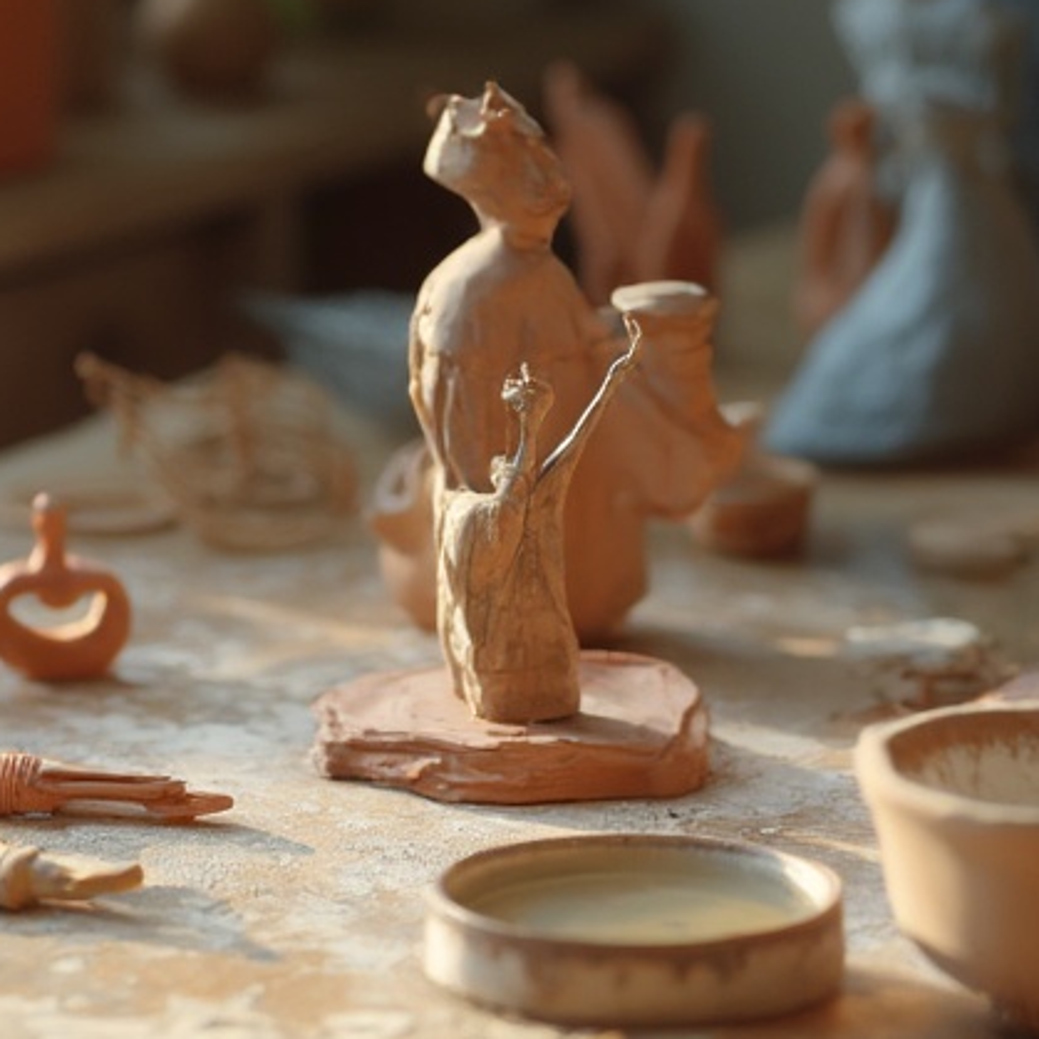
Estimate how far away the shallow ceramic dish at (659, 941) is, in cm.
172.4
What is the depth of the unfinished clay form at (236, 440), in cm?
276.8
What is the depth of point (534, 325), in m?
2.19
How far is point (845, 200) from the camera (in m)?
3.19
